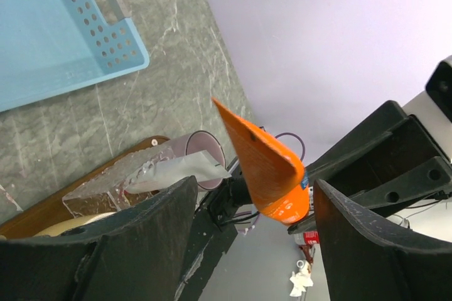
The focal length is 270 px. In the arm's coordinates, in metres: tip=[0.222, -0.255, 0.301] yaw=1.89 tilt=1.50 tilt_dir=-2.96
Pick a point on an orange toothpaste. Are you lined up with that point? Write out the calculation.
Orange toothpaste: pixel (274, 174)
Where the gripper would land if it went straight down: (254, 184)
Gap right in the image ≈ -0.013 m (measured in the arm's xy plane; from this camera angle, the point appears right of the landing spot)
Gap up in the image ≈ -0.003 m
Image right, in the arm's axes = (cos(yaw), sin(yaw)) = (cos(1.89), sin(1.89)) = (-0.314, 0.949)
Image up, in the arm's axes = (-sin(yaw), cos(yaw)) = (-0.949, -0.314)
Move = gap right × image right + gap up × image up = -0.013 × (-0.314, 0.949) + (-0.003) × (-0.949, -0.314) = (0.007, -0.011) m
Target = tip + move = (0.222, -0.255) + (0.007, -0.011) = (0.229, -0.266) m
Distance to move = √(0.007² + (-0.011)²) = 0.013 m
Lined up (within 0.02 m)? 0.013 < 0.02, so yes
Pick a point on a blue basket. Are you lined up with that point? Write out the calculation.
Blue basket: pixel (65, 51)
Where the gripper would land if it went straight down: (254, 184)
Gap right in the image ≈ -0.035 m
Gap up in the image ≈ 0.228 m
Image right, in the arm's axes = (cos(yaw), sin(yaw)) = (cos(1.89), sin(1.89)) = (-0.314, 0.949)
Image up, in the arm's axes = (-sin(yaw), cos(yaw)) = (-0.949, -0.314)
Move = gap right × image right + gap up × image up = -0.035 × (-0.314, 0.949) + 0.228 × (-0.949, -0.314) = (-0.205, -0.105) m
Target = tip + move = (0.222, -0.255) + (-0.205, -0.105) = (0.017, -0.360) m
Distance to move = √((-0.205)² + (-0.105)²) = 0.230 m
Lined up (within 0.02 m)? 0.230 ≥ 0.02, so no
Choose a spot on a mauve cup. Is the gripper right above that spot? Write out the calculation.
Mauve cup: pixel (198, 141)
Where the gripper would land if it went straight down: (254, 184)
Gap right in the image ≈ 0.136 m (measured in the arm's xy plane; from this camera angle, the point appears left of the landing spot)
Gap up in the image ≈ 0.158 m
Image right, in the arm's axes = (cos(yaw), sin(yaw)) = (cos(1.89), sin(1.89)) = (-0.314, 0.949)
Image up, in the arm's axes = (-sin(yaw), cos(yaw)) = (-0.949, -0.314)
Move = gap right × image right + gap up × image up = 0.136 × (-0.314, 0.949) + 0.158 × (-0.949, -0.314) = (-0.193, 0.079) m
Target = tip + move = (0.222, -0.255) + (-0.193, 0.079) = (0.029, -0.176) m
Distance to move = √((-0.193)² + 0.079²) = 0.209 m
Lined up (within 0.02 m)? 0.209 ≥ 0.02, so no
